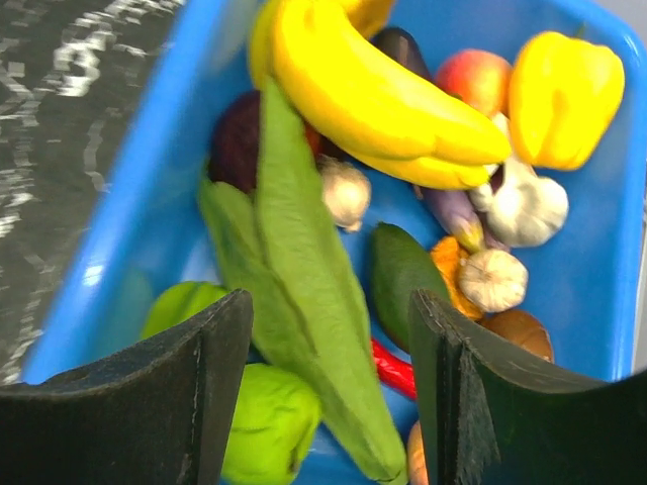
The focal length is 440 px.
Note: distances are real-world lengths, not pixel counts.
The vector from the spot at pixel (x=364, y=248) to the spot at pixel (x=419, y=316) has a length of 22.6 cm.
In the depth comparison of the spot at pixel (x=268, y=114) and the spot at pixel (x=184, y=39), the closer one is the spot at pixel (x=184, y=39).
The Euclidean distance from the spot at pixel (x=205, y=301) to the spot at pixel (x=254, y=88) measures 14.7 cm.
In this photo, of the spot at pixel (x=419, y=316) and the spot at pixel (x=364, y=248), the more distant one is the spot at pixel (x=364, y=248).
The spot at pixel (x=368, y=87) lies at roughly 24.2 cm from the camera.
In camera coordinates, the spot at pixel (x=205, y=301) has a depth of 26.8 cm.
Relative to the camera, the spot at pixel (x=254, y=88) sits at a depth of 30.4 cm.
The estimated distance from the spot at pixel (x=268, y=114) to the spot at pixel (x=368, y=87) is 6.2 cm.
